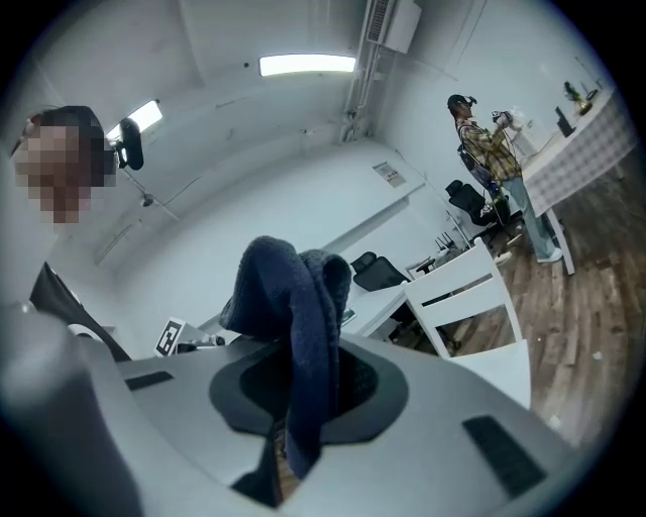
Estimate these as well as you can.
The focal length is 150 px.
Operator: Is the spot at pixel (329, 184) set back farther from the camera than the cloth at (299, 314)? (yes/no)
Robot: yes
Operator: By what amount is the spot at pixel (268, 182) deeper than the spot at pixel (386, 334)? [m]
Robot: 0.32 metres
Operator: Out of the spot at pixel (392, 209) and the spot at pixel (313, 371), which one is the farther away?
Robot: the spot at pixel (392, 209)
Operator: What's the depth to the spot at pixel (277, 189)? [m]
Robot: 2.02 metres
Operator: The spot at pixel (329, 184) to the cloth at (299, 314), how far? [m]
Robot: 2.36 metres
